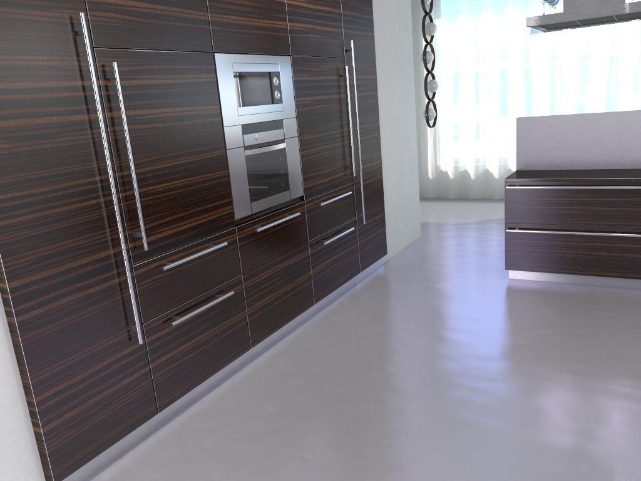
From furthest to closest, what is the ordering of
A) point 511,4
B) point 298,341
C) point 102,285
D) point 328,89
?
point 511,4 → point 328,89 → point 298,341 → point 102,285

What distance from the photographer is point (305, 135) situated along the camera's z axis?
3.97 m

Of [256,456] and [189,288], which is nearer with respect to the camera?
[256,456]

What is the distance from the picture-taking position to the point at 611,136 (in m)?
4.41

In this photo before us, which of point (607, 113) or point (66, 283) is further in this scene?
point (607, 113)

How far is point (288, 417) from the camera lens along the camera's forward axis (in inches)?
115

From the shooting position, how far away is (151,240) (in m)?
2.77

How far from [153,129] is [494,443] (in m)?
2.20

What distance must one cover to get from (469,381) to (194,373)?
5.04 ft

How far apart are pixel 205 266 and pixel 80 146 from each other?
3.25ft

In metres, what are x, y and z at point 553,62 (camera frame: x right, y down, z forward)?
(2.98, -2.28, 7.11)

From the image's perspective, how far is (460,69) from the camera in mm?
7732

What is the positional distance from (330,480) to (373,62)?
362 centimetres

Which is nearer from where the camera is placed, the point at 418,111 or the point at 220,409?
the point at 220,409

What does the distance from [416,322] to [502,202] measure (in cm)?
431

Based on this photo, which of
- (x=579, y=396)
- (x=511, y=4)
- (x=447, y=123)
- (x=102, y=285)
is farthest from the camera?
(x=447, y=123)

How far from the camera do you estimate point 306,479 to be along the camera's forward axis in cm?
242

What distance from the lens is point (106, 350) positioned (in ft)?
8.42

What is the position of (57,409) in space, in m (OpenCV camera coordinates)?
(-1.12, 0.72, 2.36)

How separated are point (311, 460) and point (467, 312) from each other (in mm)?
1944

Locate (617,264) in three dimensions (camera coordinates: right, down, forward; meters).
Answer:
(2.24, 0.18, 4.19)

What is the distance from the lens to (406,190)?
5.88 m

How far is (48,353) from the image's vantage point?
2312mm
